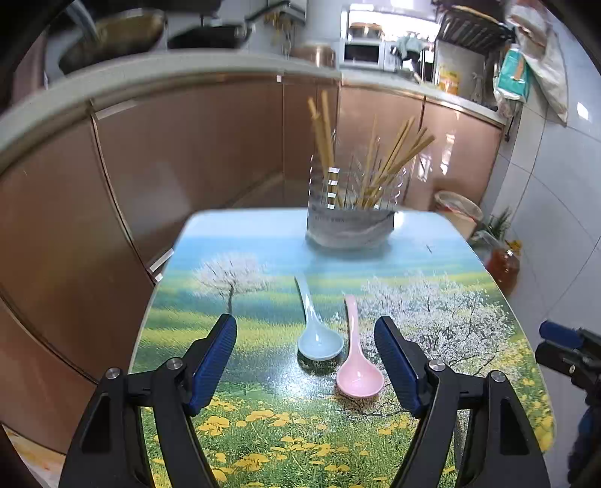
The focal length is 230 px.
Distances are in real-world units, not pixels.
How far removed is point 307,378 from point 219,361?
0.172 meters

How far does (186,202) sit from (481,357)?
1.958 feet

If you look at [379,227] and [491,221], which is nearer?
[379,227]

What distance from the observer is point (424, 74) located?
100.7 cm

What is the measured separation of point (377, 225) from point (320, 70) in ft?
2.654

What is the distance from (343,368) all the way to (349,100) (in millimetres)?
1248

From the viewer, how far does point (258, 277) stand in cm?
33.9

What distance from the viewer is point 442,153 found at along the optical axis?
0.971 meters

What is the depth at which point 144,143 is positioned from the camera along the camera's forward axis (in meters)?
0.289

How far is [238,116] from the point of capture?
18.66 inches

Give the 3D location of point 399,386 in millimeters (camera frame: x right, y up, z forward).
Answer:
(38, -52, 77)

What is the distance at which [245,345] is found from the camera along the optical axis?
25.6 centimetres

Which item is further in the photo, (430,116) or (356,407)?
(430,116)

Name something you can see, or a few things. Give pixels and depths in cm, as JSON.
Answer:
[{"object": "blue spoon", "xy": [317, 333], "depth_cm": 25.8}]

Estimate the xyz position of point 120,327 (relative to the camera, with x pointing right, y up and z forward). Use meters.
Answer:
(-0.367, -0.142, 0.335)

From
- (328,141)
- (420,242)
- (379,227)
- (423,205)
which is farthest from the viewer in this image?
(423,205)

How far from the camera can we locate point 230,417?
0.188 metres

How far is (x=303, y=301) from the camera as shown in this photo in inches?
11.58
